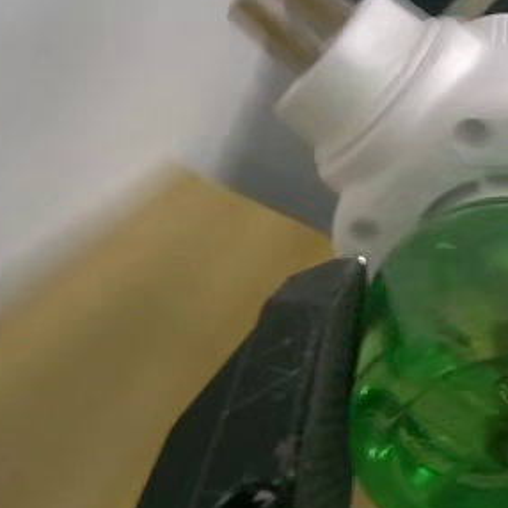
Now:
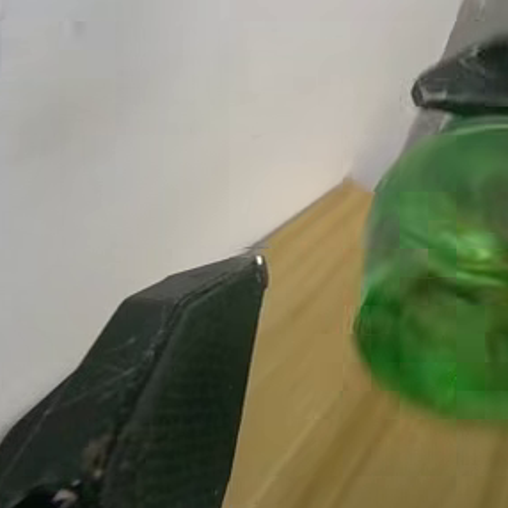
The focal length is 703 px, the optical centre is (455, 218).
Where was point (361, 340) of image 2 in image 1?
moved
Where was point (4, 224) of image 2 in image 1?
out of view
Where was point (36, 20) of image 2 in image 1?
out of view
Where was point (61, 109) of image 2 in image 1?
out of view
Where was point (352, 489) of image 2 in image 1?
hidden
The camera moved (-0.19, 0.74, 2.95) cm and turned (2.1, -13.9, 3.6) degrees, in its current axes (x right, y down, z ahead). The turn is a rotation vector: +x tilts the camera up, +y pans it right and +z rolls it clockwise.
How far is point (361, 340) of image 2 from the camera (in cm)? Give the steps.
Match in image 1: it moved, so can't triangulate
Estimated depth: about 10.9 cm
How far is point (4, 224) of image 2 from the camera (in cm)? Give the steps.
Match in image 1: out of view, so can't triangulate
Estimated depth: about 26.1 cm
